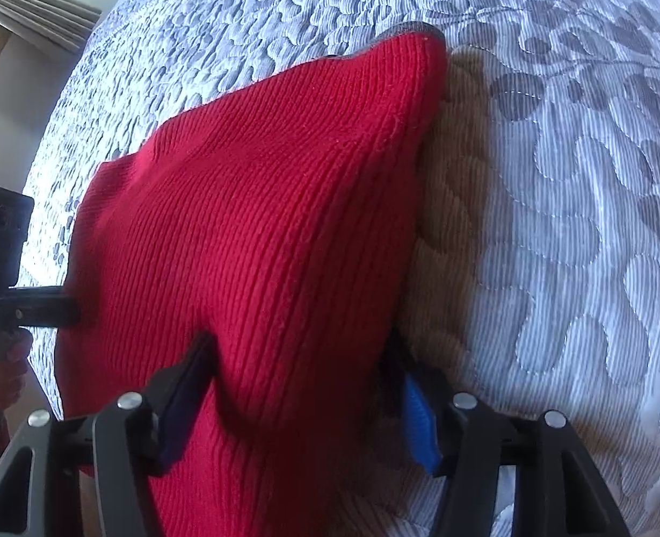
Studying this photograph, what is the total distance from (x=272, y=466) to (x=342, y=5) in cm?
25.5

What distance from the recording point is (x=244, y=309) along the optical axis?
0.092 m

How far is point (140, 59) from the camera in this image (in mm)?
316

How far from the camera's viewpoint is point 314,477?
0.096 metres

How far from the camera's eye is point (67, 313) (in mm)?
147

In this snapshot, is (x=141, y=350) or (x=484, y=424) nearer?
(x=484, y=424)

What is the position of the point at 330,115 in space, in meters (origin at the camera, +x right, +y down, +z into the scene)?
(0.001, -0.062, 0.125)

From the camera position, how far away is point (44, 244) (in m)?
0.335

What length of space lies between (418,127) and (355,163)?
0.103 ft

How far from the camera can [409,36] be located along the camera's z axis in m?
0.108

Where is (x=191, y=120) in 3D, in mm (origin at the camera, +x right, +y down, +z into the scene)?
(-85, -93, 179)

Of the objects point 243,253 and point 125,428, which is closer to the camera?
point 125,428

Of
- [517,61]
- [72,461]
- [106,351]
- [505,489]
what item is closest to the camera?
[72,461]

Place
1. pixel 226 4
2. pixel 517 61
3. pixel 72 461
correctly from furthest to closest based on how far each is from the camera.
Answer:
pixel 226 4, pixel 517 61, pixel 72 461

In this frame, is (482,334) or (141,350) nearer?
(482,334)

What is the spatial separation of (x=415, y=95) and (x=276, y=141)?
0.192ft

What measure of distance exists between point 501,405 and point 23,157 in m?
1.485

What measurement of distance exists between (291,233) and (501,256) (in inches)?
2.82

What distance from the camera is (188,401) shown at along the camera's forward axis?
0.082 metres

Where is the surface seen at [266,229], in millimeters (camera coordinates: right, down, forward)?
(-18, -11, 93)

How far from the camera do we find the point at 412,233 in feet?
0.365

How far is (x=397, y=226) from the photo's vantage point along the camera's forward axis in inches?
4.04
